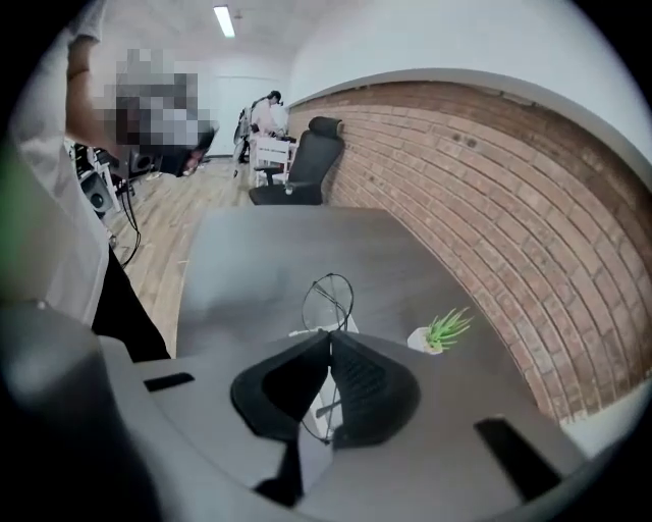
Which is the closer of the two, the grey desk at (255, 266) or the surface at (261, 188)?
grey desk at (255, 266)
Is the distance from the camera to the surface at (259, 266) greater than the distance to the surface at (220, 150)? Return a boolean.
False
From where the camera stands, is the surface at (196, 186) or the surface at (289, 127) closer?
surface at (196, 186)
In terms of distance from the camera, does the surface at (283, 143) exceed the surface at (356, 303)? Return a boolean.
True
